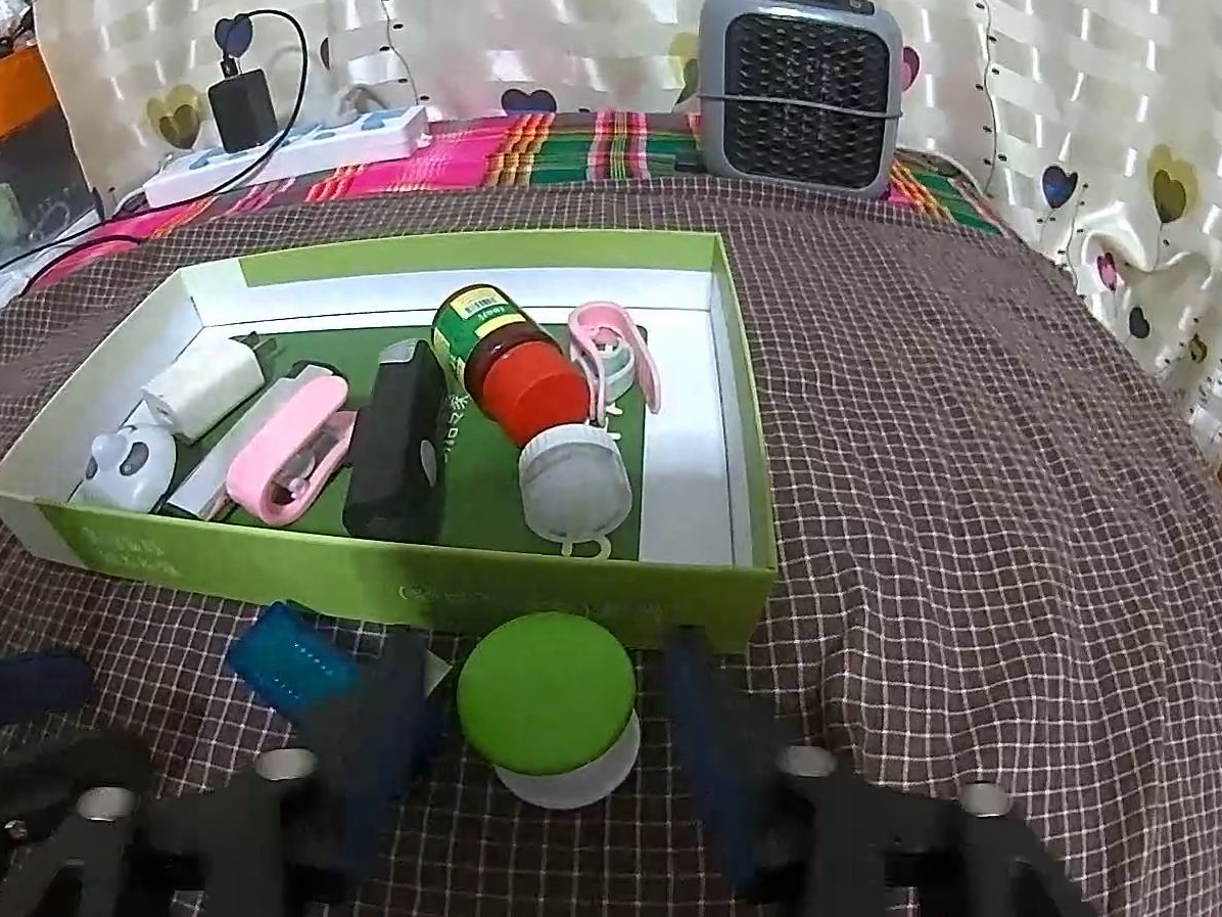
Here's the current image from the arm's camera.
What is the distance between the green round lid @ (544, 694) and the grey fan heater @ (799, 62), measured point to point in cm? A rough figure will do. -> The direct distance between the green round lid @ (544, 694) and the grey fan heater @ (799, 62) works out to 33 centimetres.
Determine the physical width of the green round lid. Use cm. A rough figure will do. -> In reality, the green round lid is 3 centimetres wide.
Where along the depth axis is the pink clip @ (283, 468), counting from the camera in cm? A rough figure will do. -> The camera is separated from the pink clip @ (283, 468) by 17 centimetres.
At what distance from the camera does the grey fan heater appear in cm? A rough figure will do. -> The image puts the grey fan heater at a depth of 26 centimetres.
